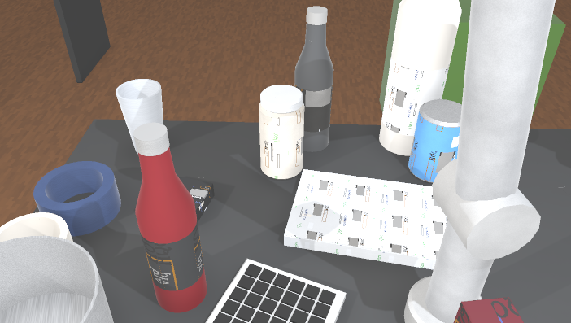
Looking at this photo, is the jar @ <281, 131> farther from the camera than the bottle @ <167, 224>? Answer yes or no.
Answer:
Yes
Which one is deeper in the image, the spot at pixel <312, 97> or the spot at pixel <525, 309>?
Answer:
The spot at pixel <312, 97>
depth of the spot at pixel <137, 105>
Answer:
72.1 cm
